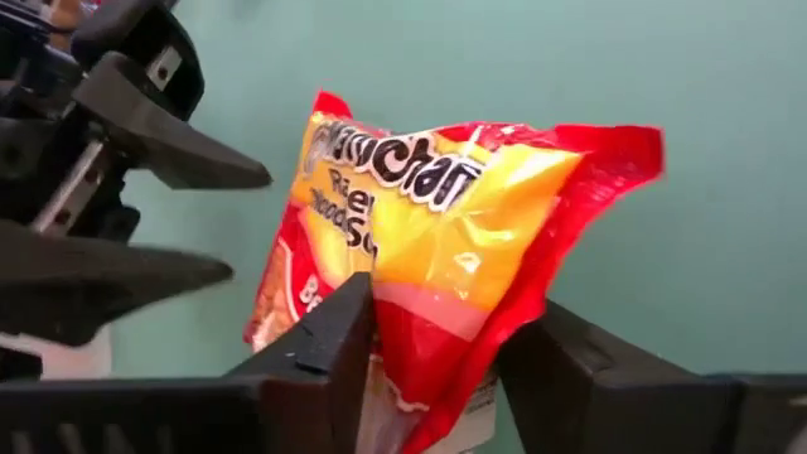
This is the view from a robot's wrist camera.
(1) How far apart are the jaw tips and the packet at (452, 208)?
1. 23 mm 2. 36 mm
Solution: 2
